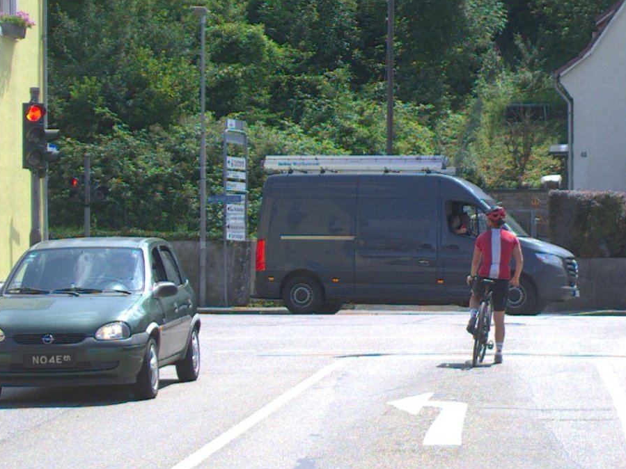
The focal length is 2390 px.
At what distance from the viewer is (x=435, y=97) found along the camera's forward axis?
244 feet

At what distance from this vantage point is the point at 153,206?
179 ft

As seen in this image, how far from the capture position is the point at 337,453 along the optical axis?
1602 centimetres

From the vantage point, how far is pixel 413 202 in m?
43.6

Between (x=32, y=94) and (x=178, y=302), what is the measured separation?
16174mm

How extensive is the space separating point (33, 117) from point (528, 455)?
867 inches

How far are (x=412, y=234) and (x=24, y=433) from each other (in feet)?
86.9

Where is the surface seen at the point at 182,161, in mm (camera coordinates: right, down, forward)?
(-3017, -1676, 54975)

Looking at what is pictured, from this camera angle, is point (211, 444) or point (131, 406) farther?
point (131, 406)

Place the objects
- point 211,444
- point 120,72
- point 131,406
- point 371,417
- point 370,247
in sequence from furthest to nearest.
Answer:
1. point 120,72
2. point 370,247
3. point 131,406
4. point 371,417
5. point 211,444

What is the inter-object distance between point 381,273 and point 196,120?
15464 millimetres

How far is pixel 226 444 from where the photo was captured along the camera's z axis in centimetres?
1640

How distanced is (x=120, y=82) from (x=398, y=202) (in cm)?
1598

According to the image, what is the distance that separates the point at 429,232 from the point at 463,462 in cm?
2794

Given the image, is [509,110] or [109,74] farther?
[509,110]

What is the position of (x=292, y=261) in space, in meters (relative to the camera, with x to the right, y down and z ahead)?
(-0.37, 0.50, 43.88)

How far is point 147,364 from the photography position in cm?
2055

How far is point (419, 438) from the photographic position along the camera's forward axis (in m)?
17.0

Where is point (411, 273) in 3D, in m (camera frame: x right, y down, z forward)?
(1.80, 0.69, 43.37)

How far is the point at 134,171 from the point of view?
55.3m

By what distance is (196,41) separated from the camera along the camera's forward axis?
59404 mm

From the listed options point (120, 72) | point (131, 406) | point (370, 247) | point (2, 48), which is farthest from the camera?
point (120, 72)

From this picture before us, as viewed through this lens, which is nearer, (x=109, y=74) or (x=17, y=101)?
(x=17, y=101)
